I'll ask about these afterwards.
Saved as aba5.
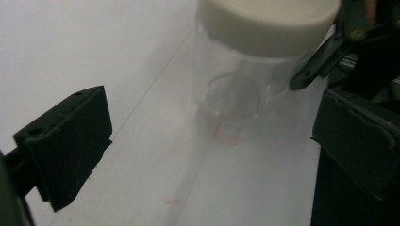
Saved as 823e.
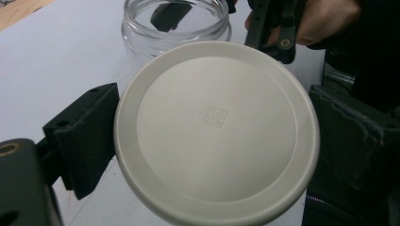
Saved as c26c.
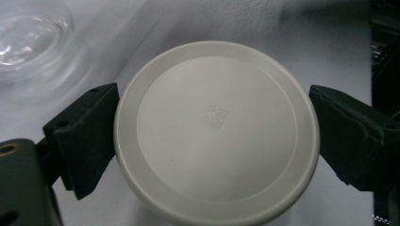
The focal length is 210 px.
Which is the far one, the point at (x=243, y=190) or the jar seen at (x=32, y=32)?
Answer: the jar seen at (x=32, y=32)
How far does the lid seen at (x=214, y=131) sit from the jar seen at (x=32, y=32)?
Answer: around 214 millimeters
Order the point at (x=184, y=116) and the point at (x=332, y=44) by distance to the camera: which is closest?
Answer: the point at (x=184, y=116)
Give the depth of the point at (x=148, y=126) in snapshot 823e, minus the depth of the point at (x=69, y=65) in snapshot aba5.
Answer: -173 millimeters
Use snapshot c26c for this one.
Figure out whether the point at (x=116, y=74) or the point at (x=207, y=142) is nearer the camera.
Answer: the point at (x=207, y=142)
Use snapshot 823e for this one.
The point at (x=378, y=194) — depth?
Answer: around 67 millimeters
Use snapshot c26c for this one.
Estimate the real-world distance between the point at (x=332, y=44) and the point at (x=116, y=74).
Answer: around 206 millimeters
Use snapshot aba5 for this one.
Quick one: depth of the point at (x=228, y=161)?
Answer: around 203 millimeters
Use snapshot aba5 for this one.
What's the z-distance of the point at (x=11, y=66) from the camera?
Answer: around 247 millimeters
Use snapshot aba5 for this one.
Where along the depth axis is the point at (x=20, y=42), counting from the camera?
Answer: around 269 millimeters
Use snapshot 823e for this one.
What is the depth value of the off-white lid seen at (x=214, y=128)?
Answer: around 80 millimeters
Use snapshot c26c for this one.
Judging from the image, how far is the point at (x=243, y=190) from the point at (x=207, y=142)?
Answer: around 21 millimeters
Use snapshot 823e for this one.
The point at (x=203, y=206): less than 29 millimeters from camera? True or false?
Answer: false
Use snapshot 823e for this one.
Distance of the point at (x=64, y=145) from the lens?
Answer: around 63 millimeters
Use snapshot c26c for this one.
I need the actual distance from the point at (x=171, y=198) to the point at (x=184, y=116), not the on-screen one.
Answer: around 31 millimeters
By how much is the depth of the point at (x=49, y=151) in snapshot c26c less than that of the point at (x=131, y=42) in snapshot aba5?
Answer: 215 millimeters
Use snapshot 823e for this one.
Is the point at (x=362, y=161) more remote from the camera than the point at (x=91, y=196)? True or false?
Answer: false
